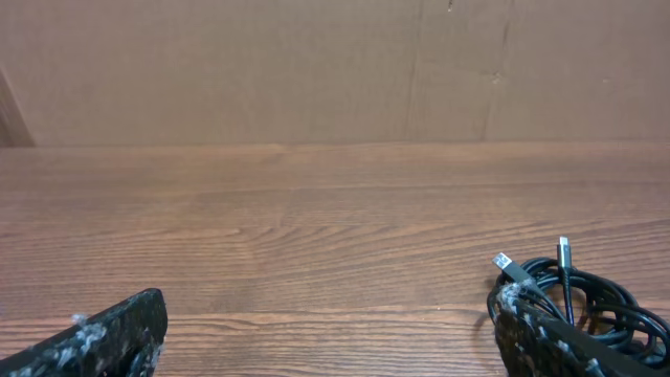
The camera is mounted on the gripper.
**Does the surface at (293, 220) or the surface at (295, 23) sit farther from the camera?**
the surface at (295, 23)

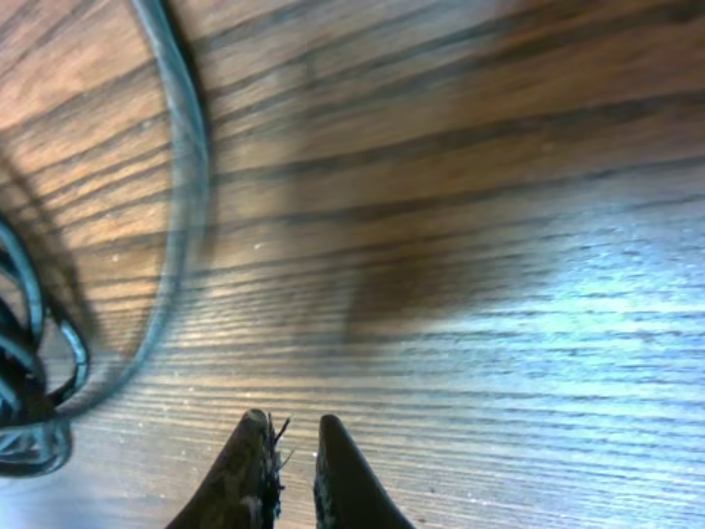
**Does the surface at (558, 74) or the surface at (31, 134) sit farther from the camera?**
the surface at (31, 134)

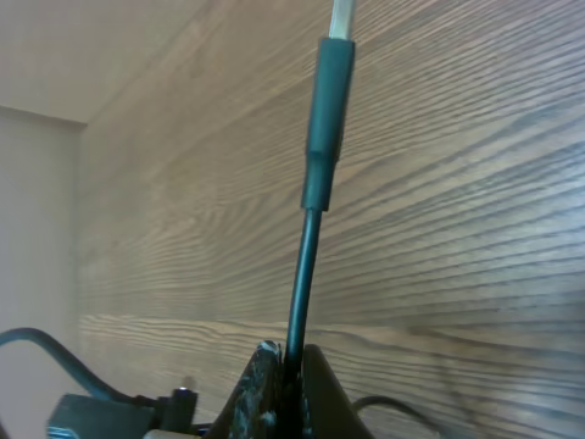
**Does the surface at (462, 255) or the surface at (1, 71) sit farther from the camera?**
the surface at (1, 71)

